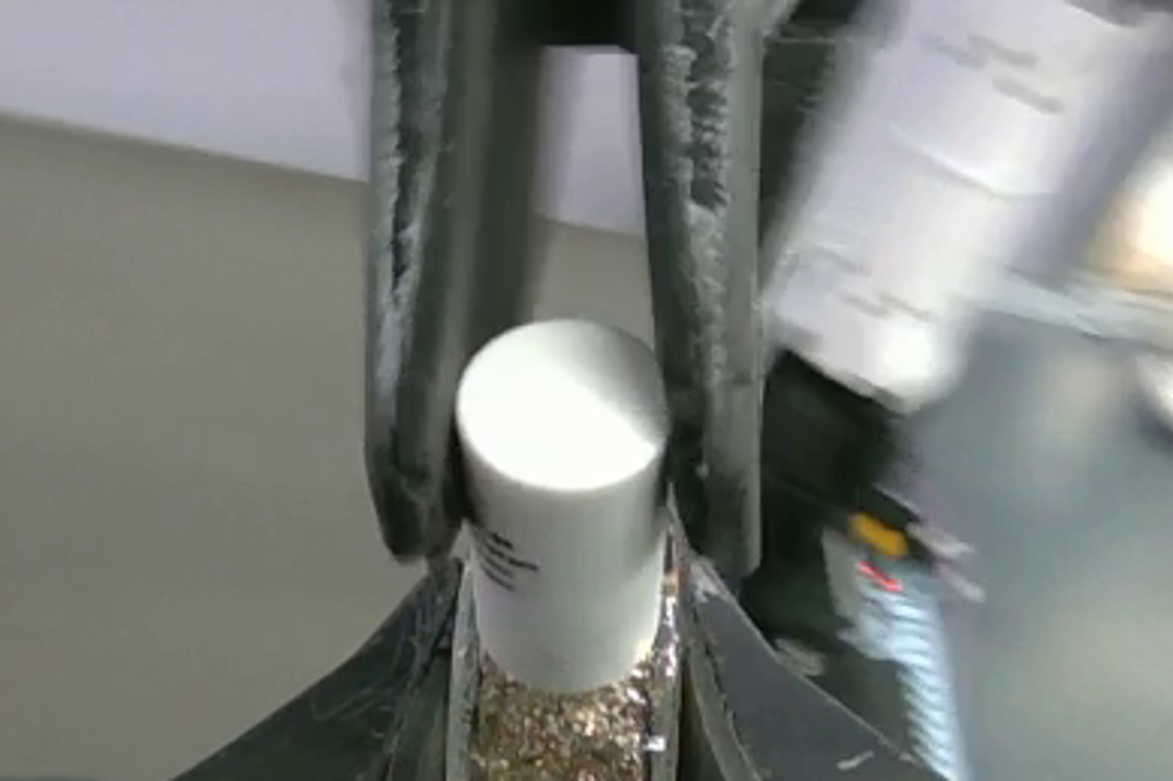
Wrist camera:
Could you estimate the x, y, z coordinates of the small glitter bottle relative to the camera? I'd like them in centimeters, and the axes are x right, y down, z forward. Answer: 0.0, 2.7, 10.6
